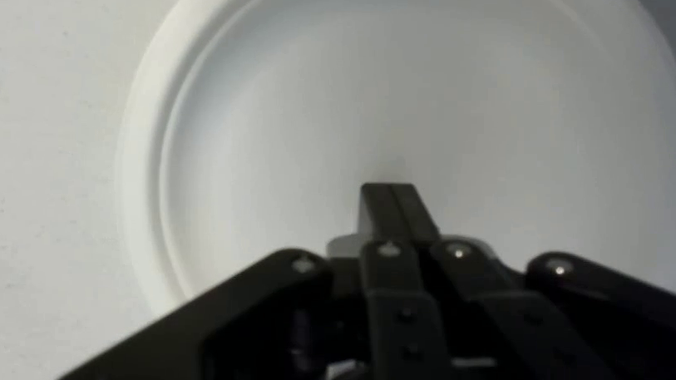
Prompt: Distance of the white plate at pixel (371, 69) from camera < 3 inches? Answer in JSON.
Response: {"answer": false}

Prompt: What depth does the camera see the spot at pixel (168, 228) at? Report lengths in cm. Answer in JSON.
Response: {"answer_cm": 17.2}

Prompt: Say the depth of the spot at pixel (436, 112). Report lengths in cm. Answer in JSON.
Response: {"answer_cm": 17.2}

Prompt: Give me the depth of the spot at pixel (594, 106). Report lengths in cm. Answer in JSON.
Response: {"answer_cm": 17.2}

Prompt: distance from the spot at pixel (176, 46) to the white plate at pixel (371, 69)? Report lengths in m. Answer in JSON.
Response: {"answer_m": 0.054}

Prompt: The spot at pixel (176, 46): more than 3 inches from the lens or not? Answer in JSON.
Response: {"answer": true}

